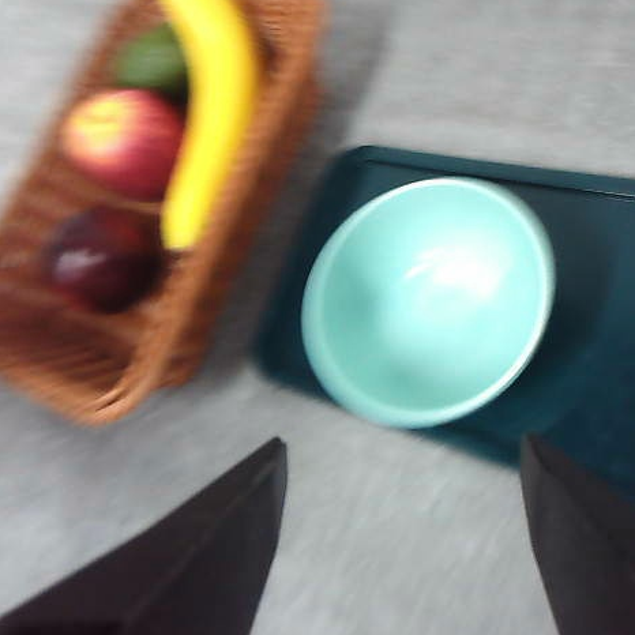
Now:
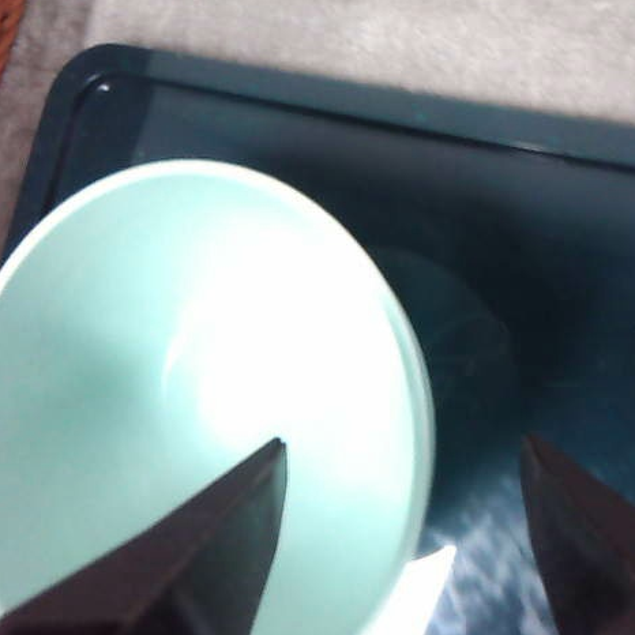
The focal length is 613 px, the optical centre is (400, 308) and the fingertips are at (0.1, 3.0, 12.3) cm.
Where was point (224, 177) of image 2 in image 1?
[453, 185]
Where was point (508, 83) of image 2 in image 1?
[581, 163]
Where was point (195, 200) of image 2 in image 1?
[434, 199]
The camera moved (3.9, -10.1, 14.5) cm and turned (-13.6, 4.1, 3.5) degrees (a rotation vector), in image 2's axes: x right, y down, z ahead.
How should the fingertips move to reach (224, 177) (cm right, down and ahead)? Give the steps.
Same point in image 1: (453, 185)
Lens distortion: small
Corrected for the turn = (453, 185) rotated by (13.6, -4.1, -3.5) degrees = (398, 22)
Disparity in x = 398 - 224 = 174 px
Pixels from centre = 398 - 400 = -2 px
Depth = (focal length × move right - pixels from centre × move ahead) / disparity = (613 × 3.9 - (-2) × 14.5) / 174 = (2390.7 - (-29)) / 174 = 2419.7 / 174 = 13.9 cm
Right of the camera = (x - centre x) × depth / focal length = (224 - 400) × 13.9 / 613 = -4.0 cm
Down from the camera = (y - centre y) × depth / focal length = (177 - 308) × 13.9 / 613 = -3.0 cm
From the fingertips = (right, down, depth) - fingertips = (-4.0, -3.0, 13.9) - (0.1, 3.0, 12.3) = (-4.1, -6.0, 1.6) cm
Would the fingertips close on that exact spot? no
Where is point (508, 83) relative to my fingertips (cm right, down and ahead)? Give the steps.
Same point in image 1: (581, 163)
Lens distortion: small
Corrected for the turn = (581, 163) rotated by (13.6, -4.1, -3.5) degrees = (534, -9)
Disparity in y = -9 - 83 = -92 px
Pixels from centre = -9 - 308 = -317 px
Depth = (focal length × move down - pixels from centre × move ahead) / disparity = (613 × (-10.1) - (-317) × 14.5) / (-92) = (-6191.3 - (-4596.5)) / (-92) = -1594.8 / (-92) = 17.3 cm
Right of the camera = (x - centre x) × depth / focal length = (508 - 400) × 17.3 / 613 = 3.0 cm
Down from the camera = (y - centre y) × depth / focal length = (83 - 308) × 17.3 / 613 = -6.3 cm
From the fingertips = (right, down, depth) - fingertips = (3.0, -6.3, 17.3) - (0.1, 3.0, 12.3) = (2.9, -9.3, 5.0) cm
Would the fingertips close on that exact spot? no
